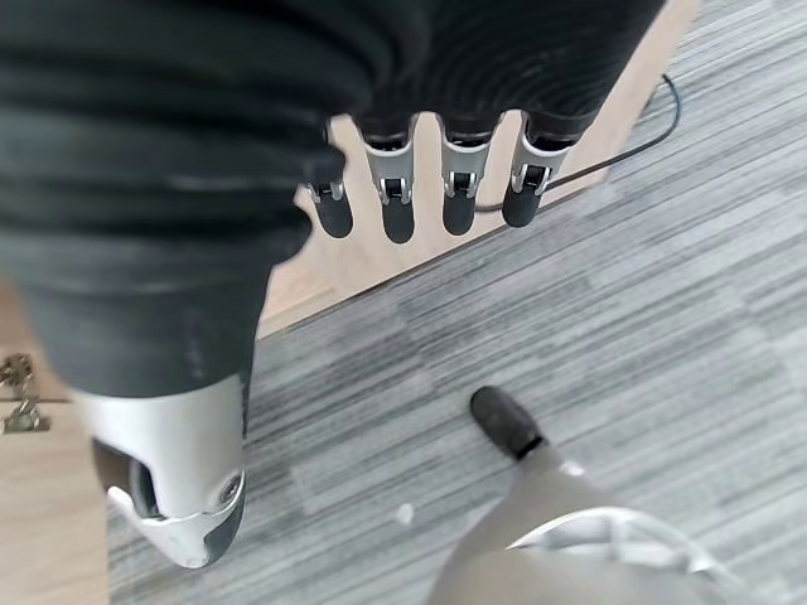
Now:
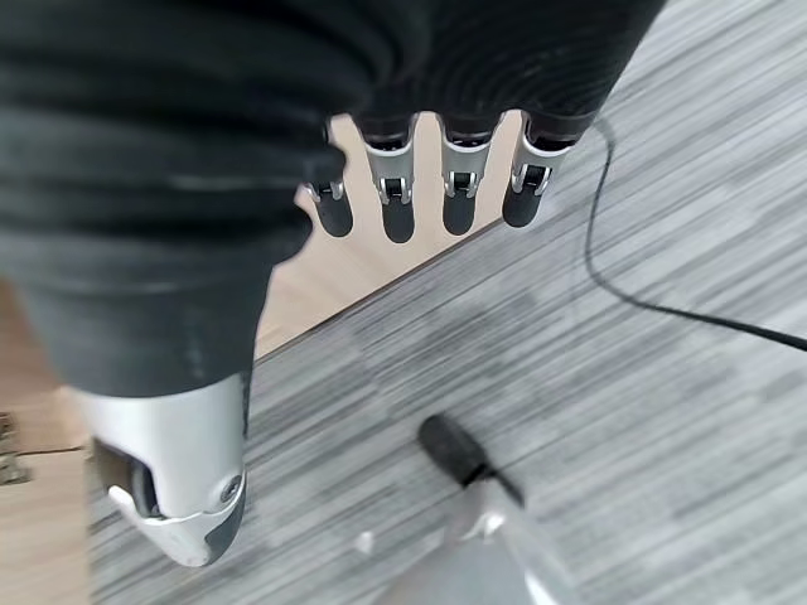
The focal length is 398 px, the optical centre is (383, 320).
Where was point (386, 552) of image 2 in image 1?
[427, 525]
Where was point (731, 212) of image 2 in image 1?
[785, 215]
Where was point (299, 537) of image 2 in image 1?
[333, 507]
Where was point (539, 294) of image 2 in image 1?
[594, 279]
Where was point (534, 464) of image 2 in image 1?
[582, 447]
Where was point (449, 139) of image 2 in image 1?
on the gripper
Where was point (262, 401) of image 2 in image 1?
[302, 364]
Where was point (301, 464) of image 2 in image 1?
[340, 433]
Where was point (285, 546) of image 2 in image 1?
[318, 515]
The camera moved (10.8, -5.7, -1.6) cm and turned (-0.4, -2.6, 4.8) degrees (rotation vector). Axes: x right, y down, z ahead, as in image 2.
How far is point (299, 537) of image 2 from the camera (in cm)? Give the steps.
In image 1: (333, 507)
Lens distortion: small
Without the rotation = (333, 507) rotated by (0.4, 2.6, -4.8) degrees = (367, 506)
Parallax in x = 367 − 299 = 68 px
Pixels from centre = 367 − 383 = -16 px
Depth = (focal length × move right − pixels from centre × move ahead) ÷ parallax = (398 × 10.8 − (-16) × (-1.6)) ÷ 68 = (4298.4 − 25.6) ÷ 68 = 4272.8 ÷ 68 = 62.8 cm
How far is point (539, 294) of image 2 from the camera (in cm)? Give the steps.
In image 1: (594, 279)
Lens distortion: small
Without the rotation = (594, 279) rotated by (0.4, 2.6, -4.8) degrees = (613, 256)
Parallax in x = 613 − 539 = 74 px
Pixels from centre = 613 − 383 = 230 px
Depth = (focal length × move right − pixels from centre × move ahead) ÷ parallax = (398 × 10.8 − 230 × (-1.6)) ÷ 74 = (4298.4 − (-368)) ÷ 74 = 4666.4 ÷ 74 = 63.1 cm
